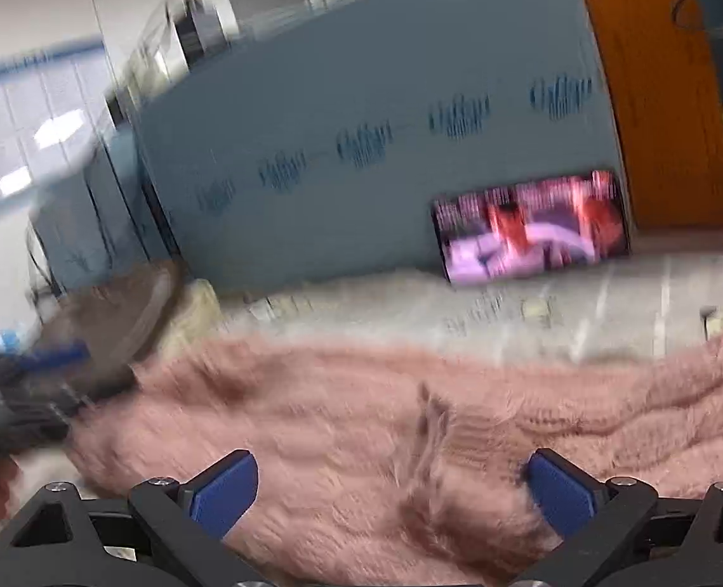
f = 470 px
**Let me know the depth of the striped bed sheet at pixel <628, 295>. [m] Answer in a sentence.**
Looking through the camera, the striped bed sheet at pixel <628, 295> is about 0.282 meters away.

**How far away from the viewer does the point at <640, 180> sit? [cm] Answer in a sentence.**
The estimated depth of the point at <640, 180> from the camera is 36.8 centimeters.

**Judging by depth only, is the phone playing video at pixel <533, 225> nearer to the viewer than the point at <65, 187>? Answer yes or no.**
Yes

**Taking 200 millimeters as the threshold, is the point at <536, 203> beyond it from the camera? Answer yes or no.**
Yes

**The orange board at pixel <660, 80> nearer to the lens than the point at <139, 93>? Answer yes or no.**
Yes

